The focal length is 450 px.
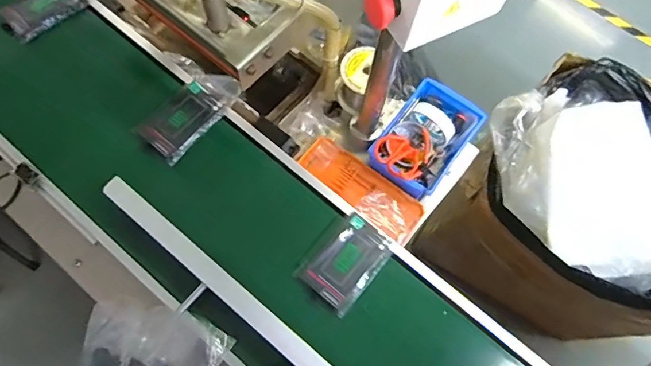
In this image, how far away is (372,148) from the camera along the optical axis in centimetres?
77.6

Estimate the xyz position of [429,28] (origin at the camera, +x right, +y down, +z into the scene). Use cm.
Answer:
(10.0, -14.9, 43.2)

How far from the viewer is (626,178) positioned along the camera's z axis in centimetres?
100.9

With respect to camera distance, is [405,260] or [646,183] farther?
[646,183]

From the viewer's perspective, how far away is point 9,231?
1.35 metres

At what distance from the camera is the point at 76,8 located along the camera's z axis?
0.80 metres

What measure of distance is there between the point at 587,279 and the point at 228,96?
2.440 ft

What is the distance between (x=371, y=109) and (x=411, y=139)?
0.350 ft

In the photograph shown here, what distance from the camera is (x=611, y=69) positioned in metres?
1.07

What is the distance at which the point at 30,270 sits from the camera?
1404 mm

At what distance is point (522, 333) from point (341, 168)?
1.03m

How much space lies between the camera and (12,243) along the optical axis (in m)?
1.35

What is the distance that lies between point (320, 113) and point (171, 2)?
0.34 metres

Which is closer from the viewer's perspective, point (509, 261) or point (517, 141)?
point (517, 141)

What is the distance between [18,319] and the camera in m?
1.41

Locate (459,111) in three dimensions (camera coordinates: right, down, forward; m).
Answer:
(0.248, -0.133, 0.829)

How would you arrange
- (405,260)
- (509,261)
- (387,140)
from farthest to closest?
1. (509,261)
2. (387,140)
3. (405,260)

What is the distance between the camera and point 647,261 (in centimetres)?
94.6

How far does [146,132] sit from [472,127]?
0.55 m

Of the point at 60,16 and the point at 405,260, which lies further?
the point at 60,16

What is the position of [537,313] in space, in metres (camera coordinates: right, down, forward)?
(0.641, 0.396, 1.358)

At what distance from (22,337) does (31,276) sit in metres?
0.21

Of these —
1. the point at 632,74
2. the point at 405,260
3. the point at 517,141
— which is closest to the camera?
the point at 405,260
